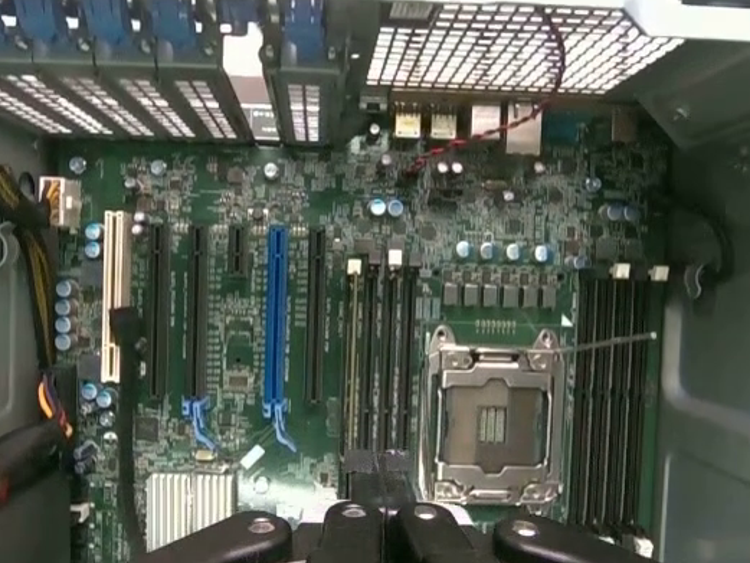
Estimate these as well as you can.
Input: Is the CPU socket too wide for a 10 cm grip? (Y/N)
Output: N
Input: To get to the CPU socket, must the motherboard at pixel x=339, y=301 move right or left in the picture?
Output: right
Input: Tell me whether the CPU socket needs to go down or up in the image to reach the motherboard at pixel x=339, y=301.
Output: up
